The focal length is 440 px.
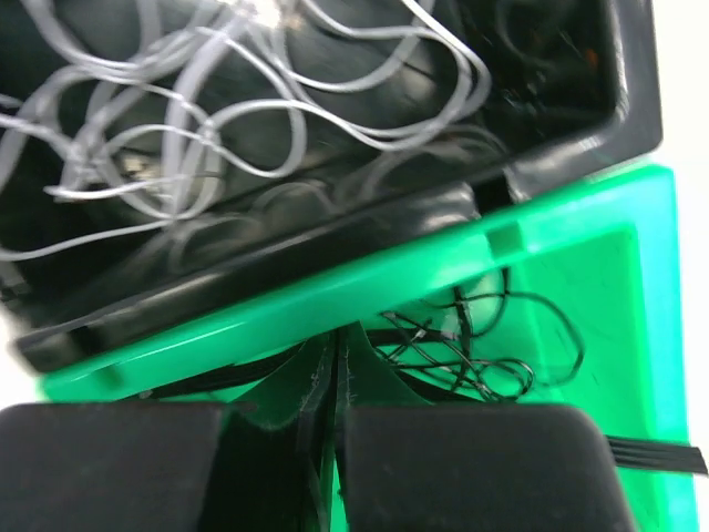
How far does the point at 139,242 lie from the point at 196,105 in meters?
0.05

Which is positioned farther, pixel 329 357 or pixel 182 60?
pixel 182 60

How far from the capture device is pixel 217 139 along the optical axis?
14.6cm

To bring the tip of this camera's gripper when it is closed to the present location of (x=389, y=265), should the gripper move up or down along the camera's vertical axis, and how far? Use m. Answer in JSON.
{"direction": "up", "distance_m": 0.020}

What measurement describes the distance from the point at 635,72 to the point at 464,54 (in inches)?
2.59

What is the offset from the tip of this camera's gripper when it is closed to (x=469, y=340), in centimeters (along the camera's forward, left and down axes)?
(2.9, -5.1, 1.0)

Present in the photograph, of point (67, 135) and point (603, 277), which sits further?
point (67, 135)

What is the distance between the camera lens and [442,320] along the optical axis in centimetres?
17.4

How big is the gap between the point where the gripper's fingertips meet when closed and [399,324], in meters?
0.03

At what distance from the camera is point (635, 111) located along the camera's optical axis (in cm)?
8.2

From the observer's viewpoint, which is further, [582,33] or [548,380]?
[548,380]

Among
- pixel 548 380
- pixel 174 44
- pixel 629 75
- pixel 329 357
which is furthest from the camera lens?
pixel 548 380

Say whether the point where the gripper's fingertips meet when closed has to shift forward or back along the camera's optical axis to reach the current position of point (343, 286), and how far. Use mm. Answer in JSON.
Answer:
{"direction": "back", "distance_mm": 58}

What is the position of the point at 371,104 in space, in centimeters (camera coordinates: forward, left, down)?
(14.6, -0.5, -5.5)

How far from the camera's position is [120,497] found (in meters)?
0.03

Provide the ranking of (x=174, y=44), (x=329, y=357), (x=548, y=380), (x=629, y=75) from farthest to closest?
(x=548, y=380) → (x=174, y=44) → (x=329, y=357) → (x=629, y=75)

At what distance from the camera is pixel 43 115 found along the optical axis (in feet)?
0.44

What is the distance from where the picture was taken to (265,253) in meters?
0.09

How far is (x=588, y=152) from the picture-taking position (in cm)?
8.4

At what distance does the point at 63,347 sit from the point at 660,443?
0.15 m

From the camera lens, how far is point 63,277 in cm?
13.6

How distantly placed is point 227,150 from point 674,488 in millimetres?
167

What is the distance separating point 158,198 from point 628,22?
0.458 ft

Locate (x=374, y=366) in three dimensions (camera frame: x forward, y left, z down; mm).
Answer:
(97, -4, 22)

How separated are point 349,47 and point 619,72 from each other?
86mm

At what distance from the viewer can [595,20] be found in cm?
7.8

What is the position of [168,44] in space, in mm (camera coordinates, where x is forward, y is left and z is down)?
(132, 57, -68)
